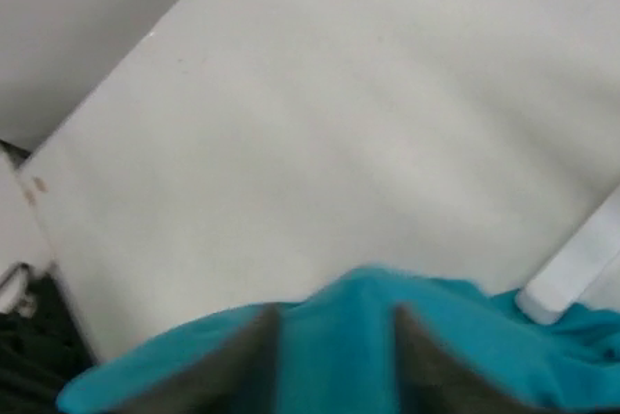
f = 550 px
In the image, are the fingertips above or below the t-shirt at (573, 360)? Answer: Above
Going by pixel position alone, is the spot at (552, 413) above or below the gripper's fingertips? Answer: Below
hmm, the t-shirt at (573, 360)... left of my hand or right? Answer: Right
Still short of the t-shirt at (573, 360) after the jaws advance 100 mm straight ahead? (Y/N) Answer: N
